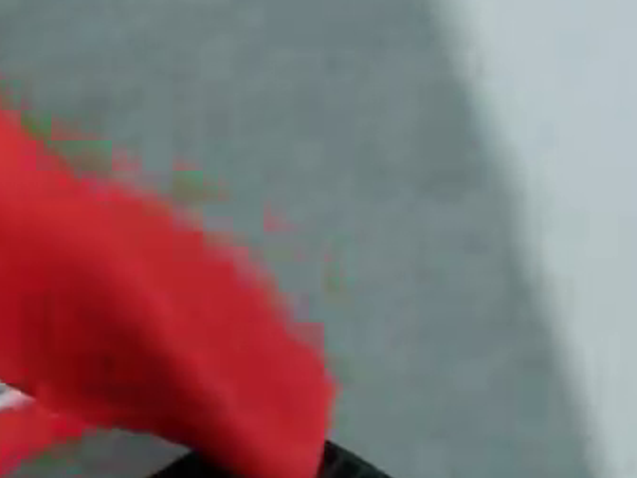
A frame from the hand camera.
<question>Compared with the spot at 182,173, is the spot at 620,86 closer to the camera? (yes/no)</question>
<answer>no</answer>
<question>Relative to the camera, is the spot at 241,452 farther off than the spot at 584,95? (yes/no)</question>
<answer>no</answer>
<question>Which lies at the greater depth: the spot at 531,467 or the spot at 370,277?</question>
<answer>the spot at 531,467</answer>
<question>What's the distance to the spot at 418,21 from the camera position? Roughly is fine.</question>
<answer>approximately 37cm</answer>
